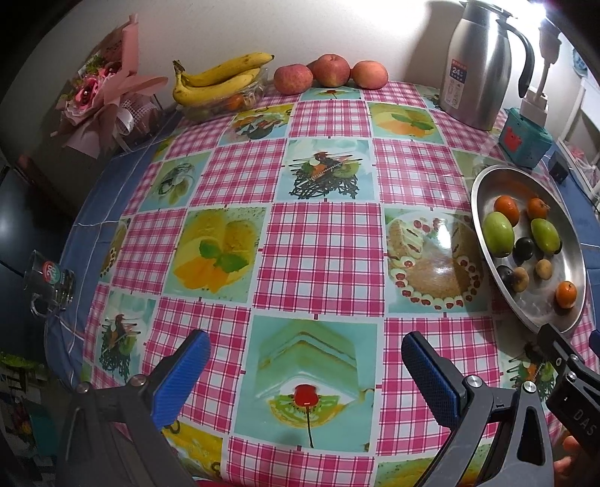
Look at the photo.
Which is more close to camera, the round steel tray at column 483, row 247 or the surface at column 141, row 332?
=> The round steel tray at column 483, row 247.
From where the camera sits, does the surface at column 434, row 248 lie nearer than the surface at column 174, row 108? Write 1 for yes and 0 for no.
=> 1
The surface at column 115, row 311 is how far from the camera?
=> Maybe 23.4 cm.
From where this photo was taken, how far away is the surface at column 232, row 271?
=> About 23.2 cm from the camera.
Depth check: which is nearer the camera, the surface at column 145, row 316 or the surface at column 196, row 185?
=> The surface at column 145, row 316 is in front.
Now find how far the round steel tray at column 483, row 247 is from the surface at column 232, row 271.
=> They're about 25.2 cm apart.
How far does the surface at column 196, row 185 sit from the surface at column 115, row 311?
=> It comes to 21.5 cm.
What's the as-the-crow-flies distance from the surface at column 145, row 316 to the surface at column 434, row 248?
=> approx 33.5 cm
